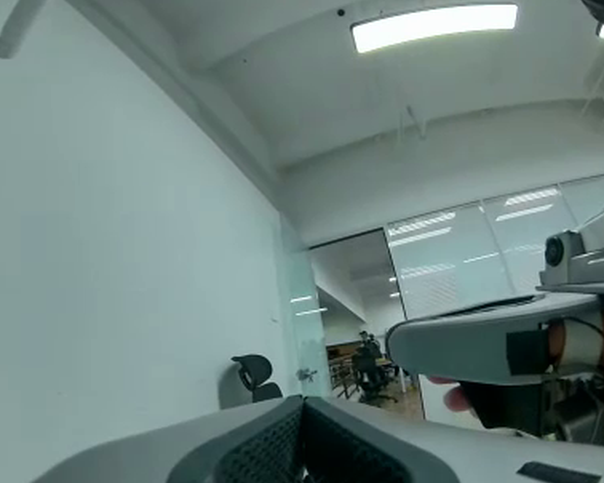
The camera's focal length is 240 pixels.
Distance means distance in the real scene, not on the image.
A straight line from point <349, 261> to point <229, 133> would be 8.6 feet long.
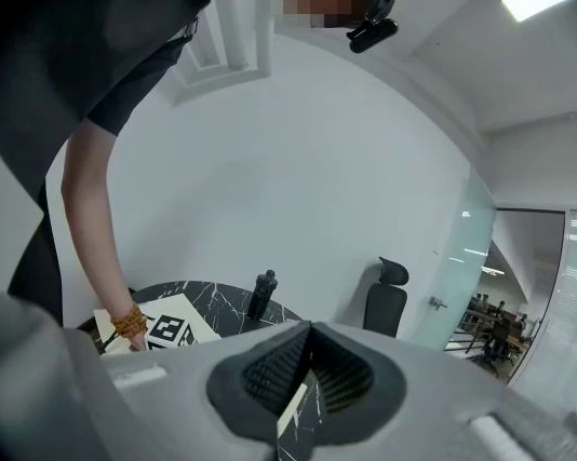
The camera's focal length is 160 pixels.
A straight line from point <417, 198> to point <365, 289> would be 2.9 feet long.
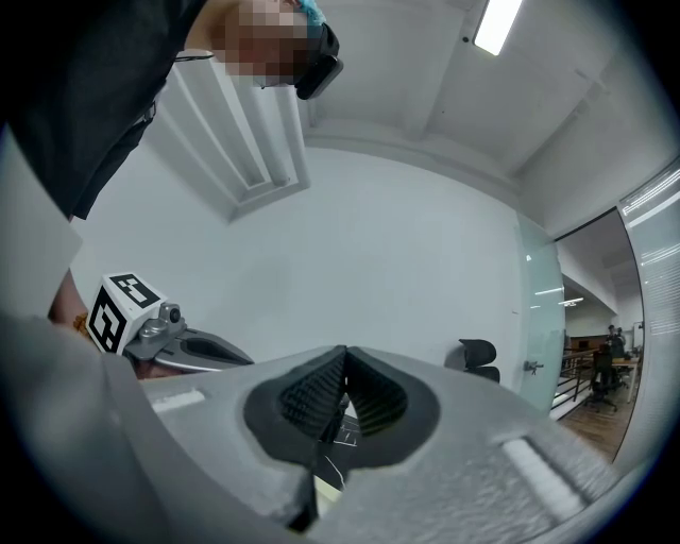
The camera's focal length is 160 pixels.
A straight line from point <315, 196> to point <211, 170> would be 2.6 feet long.
